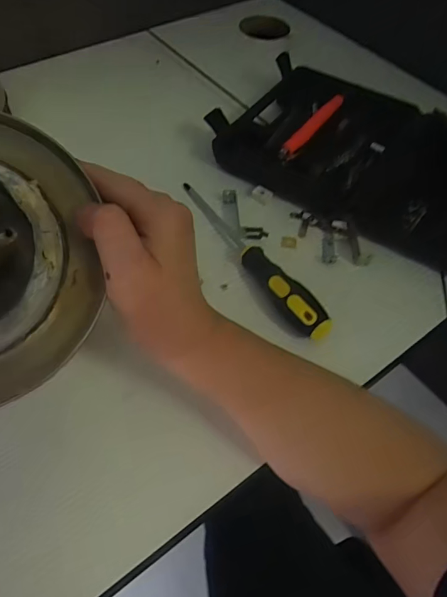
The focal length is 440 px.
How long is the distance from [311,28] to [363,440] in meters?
0.643

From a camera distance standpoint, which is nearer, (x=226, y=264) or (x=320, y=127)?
(x=226, y=264)

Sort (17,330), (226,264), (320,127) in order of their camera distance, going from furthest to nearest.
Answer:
(320,127)
(226,264)
(17,330)

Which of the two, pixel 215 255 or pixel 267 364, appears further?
pixel 215 255

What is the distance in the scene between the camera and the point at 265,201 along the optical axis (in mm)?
465

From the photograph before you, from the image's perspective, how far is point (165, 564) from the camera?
0.764 meters

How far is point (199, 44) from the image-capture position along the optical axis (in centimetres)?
65.5

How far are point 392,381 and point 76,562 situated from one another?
1.297ft

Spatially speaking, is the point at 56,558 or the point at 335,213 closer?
the point at 56,558

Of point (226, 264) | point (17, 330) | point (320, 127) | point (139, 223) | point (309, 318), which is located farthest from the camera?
point (320, 127)

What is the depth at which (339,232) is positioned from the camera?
0.437 meters

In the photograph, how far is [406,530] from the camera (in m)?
0.279

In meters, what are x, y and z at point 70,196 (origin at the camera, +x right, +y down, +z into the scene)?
(-0.082, -0.055, 0.236)

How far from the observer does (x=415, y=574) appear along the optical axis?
0.275 metres

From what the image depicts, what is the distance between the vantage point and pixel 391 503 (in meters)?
0.285

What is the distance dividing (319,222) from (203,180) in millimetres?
137

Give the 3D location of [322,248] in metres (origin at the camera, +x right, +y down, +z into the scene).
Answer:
(0.097, -0.049, 0.433)

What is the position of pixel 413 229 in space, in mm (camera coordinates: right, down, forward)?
(197, -71, 455)

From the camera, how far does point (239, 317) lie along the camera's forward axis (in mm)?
389

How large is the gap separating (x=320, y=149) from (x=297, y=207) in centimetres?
8.2

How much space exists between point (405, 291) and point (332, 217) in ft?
0.340

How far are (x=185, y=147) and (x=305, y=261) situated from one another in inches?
8.14

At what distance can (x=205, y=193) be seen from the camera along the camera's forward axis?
0.472m
